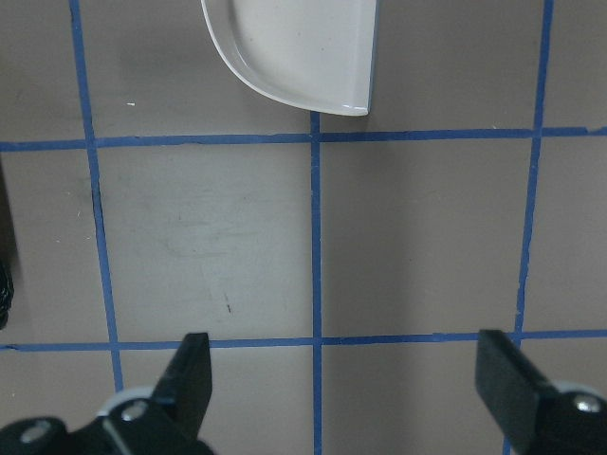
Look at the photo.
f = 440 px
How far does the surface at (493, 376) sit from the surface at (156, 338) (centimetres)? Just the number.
47
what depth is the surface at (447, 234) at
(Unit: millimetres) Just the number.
501
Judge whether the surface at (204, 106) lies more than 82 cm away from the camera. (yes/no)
No
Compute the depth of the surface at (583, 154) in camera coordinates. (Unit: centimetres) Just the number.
48
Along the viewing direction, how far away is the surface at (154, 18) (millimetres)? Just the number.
445
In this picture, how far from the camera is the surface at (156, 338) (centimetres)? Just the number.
52
